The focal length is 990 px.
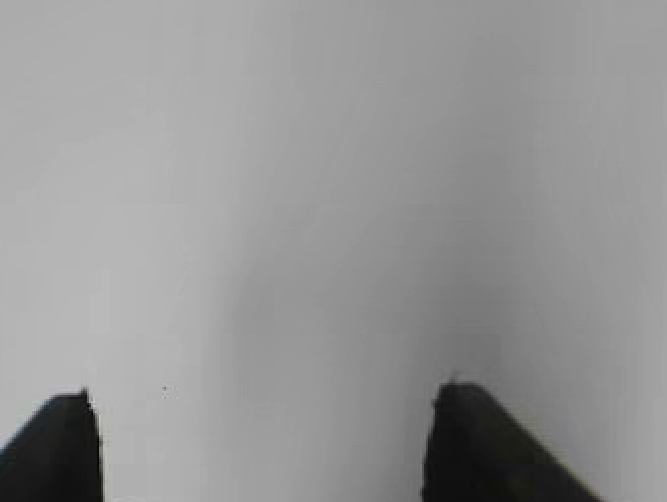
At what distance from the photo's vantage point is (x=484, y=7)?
28.1 cm

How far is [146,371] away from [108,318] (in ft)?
0.06

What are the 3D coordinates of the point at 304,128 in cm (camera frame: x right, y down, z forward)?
(-0.8, -3.4, 27.9)

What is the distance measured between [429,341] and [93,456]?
177mm

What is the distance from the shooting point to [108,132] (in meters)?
0.28

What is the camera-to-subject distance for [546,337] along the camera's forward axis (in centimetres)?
28.0

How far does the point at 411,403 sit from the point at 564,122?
0.09m

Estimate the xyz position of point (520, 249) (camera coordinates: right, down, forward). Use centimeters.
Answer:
(5.2, 0.0, 28.0)

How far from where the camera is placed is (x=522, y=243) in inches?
11.02

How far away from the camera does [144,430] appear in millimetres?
276

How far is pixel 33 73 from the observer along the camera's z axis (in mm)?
278

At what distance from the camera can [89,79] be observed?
0.28 m

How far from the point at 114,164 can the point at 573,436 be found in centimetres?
14.9

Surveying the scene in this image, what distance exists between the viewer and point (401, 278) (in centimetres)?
27.9

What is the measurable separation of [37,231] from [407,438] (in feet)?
0.39

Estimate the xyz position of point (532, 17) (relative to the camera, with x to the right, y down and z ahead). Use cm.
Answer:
(5.5, -6.5, 28.1)

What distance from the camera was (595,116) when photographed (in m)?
0.28

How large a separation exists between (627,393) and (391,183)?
0.09m
